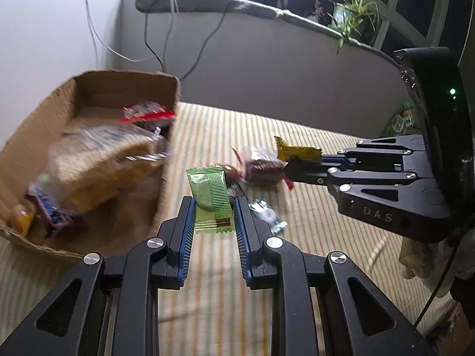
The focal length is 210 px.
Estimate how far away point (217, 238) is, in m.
0.188
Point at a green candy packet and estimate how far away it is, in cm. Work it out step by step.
Position in the image: (210, 196)
Opposite edges: (205, 166), (215, 233)
Span in pixels = √((215 - 205)² + (233 - 166)²) = 68 px
Real span ≈ 4.3 cm
Distance = focal length × real span / span in pixels = 210 × 4.3 / 68 = 13.3 cm
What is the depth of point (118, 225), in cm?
17.3
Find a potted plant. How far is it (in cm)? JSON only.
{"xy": [352, 9], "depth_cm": 49.5}
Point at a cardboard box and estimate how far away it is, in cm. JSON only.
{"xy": [80, 91], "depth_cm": 27.9}
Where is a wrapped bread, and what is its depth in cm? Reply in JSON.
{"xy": [98, 164], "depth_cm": 13.3}
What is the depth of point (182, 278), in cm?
6.8
